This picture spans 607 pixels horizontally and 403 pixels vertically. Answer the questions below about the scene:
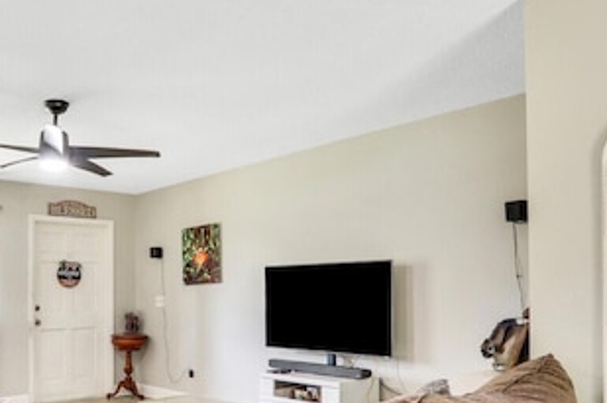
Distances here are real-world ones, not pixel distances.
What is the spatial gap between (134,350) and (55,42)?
462cm

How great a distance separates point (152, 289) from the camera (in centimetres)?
675

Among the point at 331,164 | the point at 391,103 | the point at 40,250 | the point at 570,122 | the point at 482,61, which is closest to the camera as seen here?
the point at 570,122

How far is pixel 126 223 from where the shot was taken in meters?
7.06

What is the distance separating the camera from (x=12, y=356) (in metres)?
5.75

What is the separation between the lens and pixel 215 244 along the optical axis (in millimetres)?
6041

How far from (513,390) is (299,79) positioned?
82.7 inches

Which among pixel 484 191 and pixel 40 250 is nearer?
pixel 484 191

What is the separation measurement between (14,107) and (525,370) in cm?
327

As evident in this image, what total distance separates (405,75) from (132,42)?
1608mm

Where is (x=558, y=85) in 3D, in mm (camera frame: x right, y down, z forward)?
(1004, -455, 2807)

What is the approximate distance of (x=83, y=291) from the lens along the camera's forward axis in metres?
6.58

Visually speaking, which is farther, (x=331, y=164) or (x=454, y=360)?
(x=331, y=164)

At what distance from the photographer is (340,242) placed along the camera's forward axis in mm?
5057

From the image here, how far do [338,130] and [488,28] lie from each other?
180 cm

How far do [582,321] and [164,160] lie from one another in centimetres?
380

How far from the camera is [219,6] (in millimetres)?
2691

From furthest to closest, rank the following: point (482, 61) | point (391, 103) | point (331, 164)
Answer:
point (331, 164) > point (391, 103) > point (482, 61)

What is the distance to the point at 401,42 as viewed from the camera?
10.7ft

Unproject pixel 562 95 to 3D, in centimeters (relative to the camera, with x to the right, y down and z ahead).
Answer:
(102, -41, 279)

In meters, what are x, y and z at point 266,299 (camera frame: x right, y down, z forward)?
(-0.36, 0.89, 5.36)

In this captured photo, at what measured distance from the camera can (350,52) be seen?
3328mm

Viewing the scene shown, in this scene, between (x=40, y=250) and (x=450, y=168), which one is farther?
(x=40, y=250)
